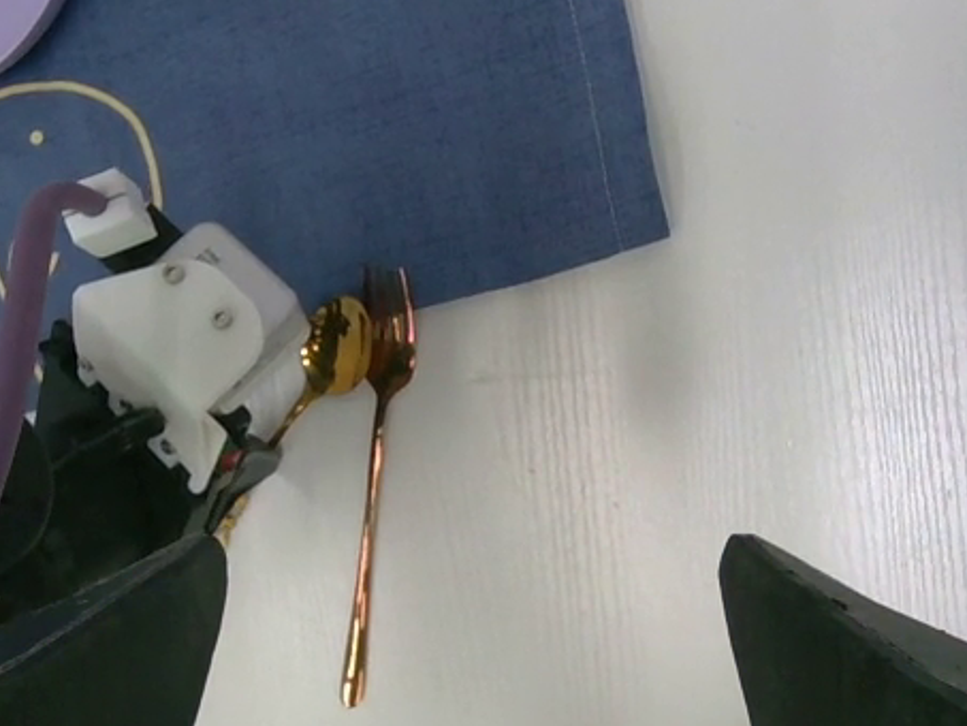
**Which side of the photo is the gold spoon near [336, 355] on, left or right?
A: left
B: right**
A

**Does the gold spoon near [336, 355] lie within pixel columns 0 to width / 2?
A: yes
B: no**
A

